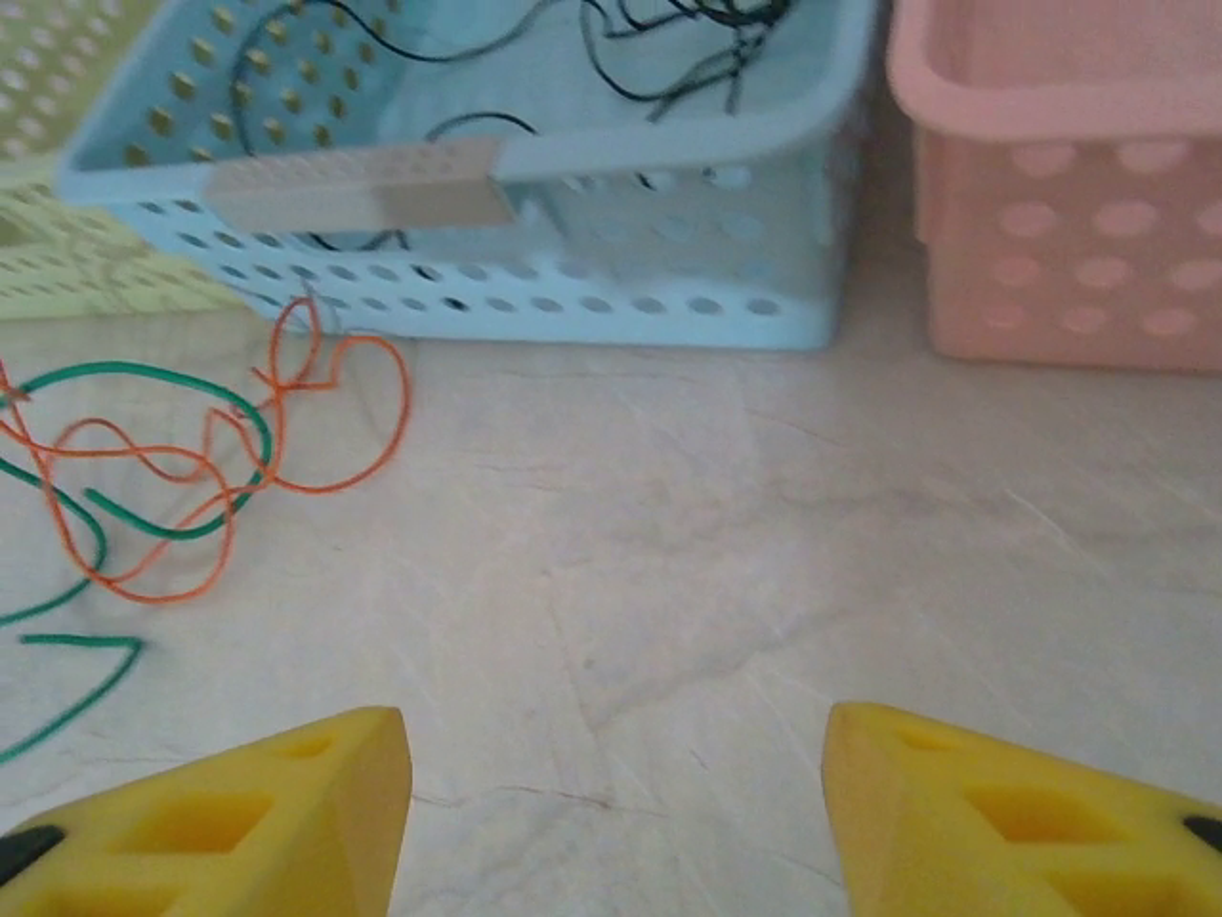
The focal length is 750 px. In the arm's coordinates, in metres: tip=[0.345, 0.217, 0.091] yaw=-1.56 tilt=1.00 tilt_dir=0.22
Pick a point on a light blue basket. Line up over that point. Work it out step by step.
Light blue basket: at (697, 228)
Spot straight below the gripper: (727, 800)
Gap right in the image ≈ 0.013 m, ignoring height (the point only appears left of the landing spot because of the viewpoint)
Gap up in the image ≈ 0.102 m
Image right, in the arm's axes = (cos(yaw), sin(yaw)) = (cos(-1.56), sin(-1.56)) = (0.011, -1.000)
Image up, in the arm's axes = (-sin(yaw), cos(yaw)) = (1.000, 0.011)
Move = gap right × image right + gap up × image up = 0.013 × (0.011, -1.000) + 0.102 × (1.000, 0.011) = (0.102, -0.012) m
Goal = tip + move = (0.345, 0.217) + (0.102, -0.012) = (0.447, 0.205) m
Distance to move = √(0.102² + (-0.012)²) = 0.103 m
Lined up to begin with (within 0.02 m)? 0.103 ≥ 0.02, so no
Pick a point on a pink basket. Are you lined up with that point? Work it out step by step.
Pink basket: at (1066, 115)
Spot straight below the gripper: (727, 800)
Gap right in the image ≈ 0.070 m
Gap up in the image ≈ 0.078 m
Image right, in the arm's axes = (cos(yaw), sin(yaw)) = (cos(-1.56), sin(-1.56)) = (0.011, -1.000)
Image up, in the arm's axes = (-sin(yaw), cos(yaw)) = (1.000, 0.011)
Move = gap right × image right + gap up × image up = 0.070 × (0.011, -1.000) + 0.078 × (1.000, 0.011) = (0.079, -0.069) m
Goal = tip + move = (0.345, 0.217) + (0.079, -0.069) = (0.424, 0.148) m
Distance to move = √(0.079² + (-0.069)²) = 0.105 m
Lined up (within 0.02 m)? 0.105 ≥ 0.02, so no
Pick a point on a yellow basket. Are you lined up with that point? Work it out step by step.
Yellow basket: at (69, 258)
Spot straight below the gripper: (727, 800)
Gap right in the image ≈ -0.214 m
Gap up in the image ≈ 0.179 m
Image right, in the arm's axes = (cos(yaw), sin(yaw)) = (cos(-1.56), sin(-1.56)) = (0.011, -1.000)
Image up, in the arm's axes = (-sin(yaw), cos(yaw)) = (1.000, 0.011)
Move = gap right × image right + gap up × image up = -0.214 × (0.011, -1.000) + 0.179 × (1.000, 0.011) = (0.177, 0.216) m
Goal = tip + move = (0.345, 0.217) + (0.177, 0.216) = (0.522, 0.433) m
Distance to move = √(0.177² + 0.216²) = 0.279 m
Lined up (within 0.02 m)? 0.279 ≥ 0.02, so no
